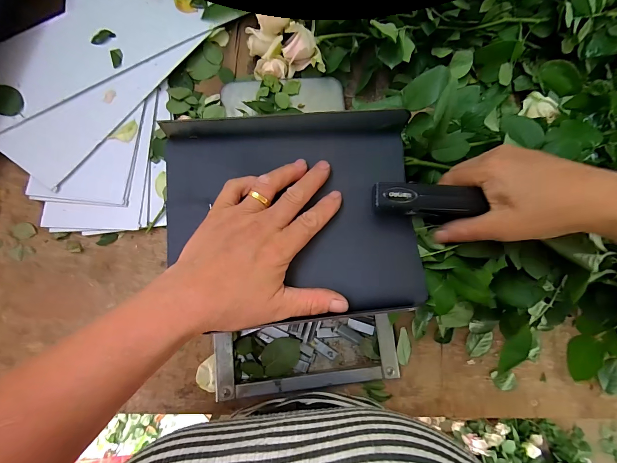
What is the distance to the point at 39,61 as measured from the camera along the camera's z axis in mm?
403

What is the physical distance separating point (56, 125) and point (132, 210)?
147 mm

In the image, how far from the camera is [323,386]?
361 millimetres

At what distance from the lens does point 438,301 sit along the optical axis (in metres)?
0.254

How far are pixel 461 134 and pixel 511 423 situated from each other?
4.193ft

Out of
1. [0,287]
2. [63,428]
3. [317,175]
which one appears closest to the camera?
[63,428]

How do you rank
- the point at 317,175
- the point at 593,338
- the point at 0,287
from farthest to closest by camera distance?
the point at 0,287, the point at 593,338, the point at 317,175

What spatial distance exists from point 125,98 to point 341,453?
474 mm

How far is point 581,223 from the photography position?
0.647ft

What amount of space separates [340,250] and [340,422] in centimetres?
12.3

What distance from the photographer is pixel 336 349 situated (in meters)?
0.384

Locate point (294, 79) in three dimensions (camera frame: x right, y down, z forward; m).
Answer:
(-0.020, -0.217, 0.430)

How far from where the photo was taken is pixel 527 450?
1092 millimetres

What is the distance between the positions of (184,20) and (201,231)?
383mm

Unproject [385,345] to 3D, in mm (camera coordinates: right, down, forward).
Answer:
(95, 141, 372)

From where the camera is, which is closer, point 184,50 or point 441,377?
point 441,377

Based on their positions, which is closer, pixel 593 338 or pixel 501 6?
pixel 593 338

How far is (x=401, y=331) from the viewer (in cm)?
38.4

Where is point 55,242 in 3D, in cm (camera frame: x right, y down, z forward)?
(-32.6, 1.4, 38.7)

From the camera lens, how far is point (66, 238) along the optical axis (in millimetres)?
386

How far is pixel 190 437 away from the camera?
183 mm

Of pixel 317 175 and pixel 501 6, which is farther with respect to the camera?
pixel 501 6

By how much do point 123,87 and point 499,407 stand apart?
2.149ft
